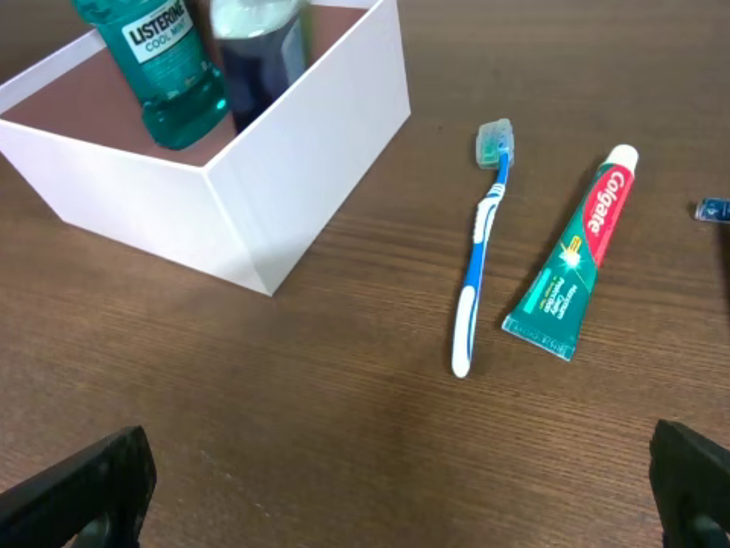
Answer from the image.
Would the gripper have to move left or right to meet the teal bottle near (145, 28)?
left

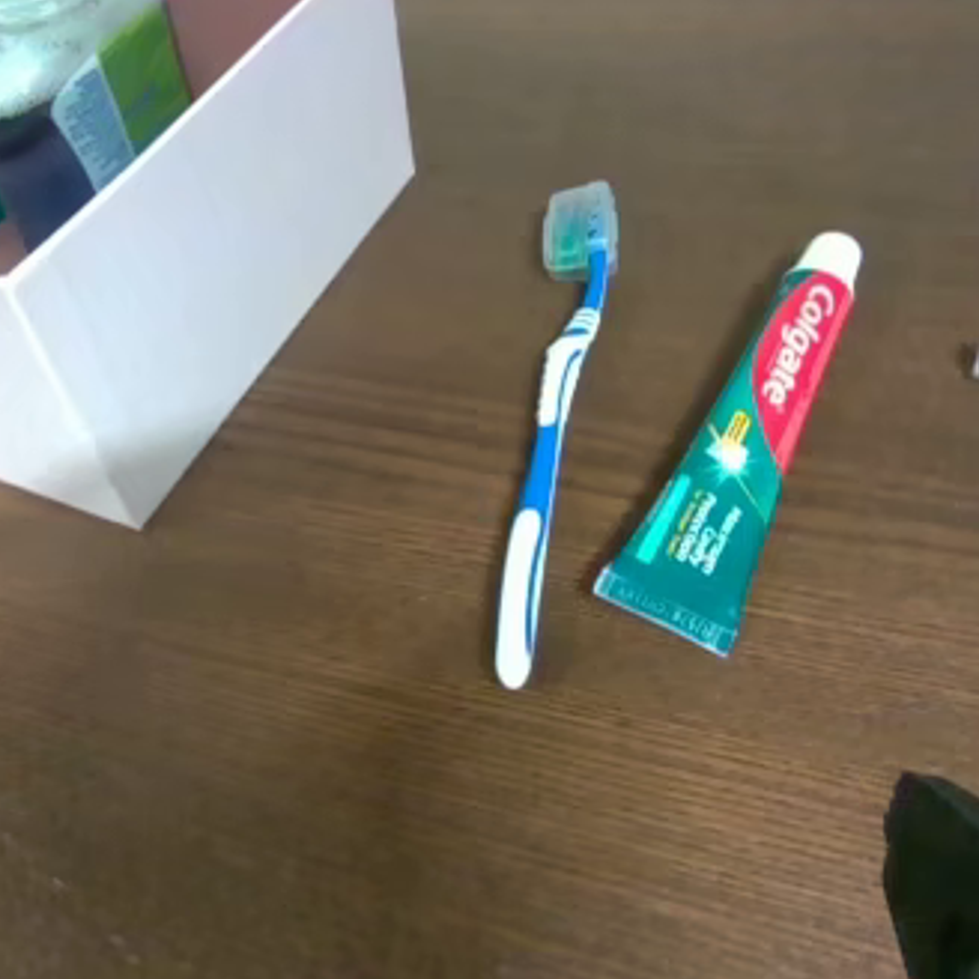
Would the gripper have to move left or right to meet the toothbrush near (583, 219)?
right

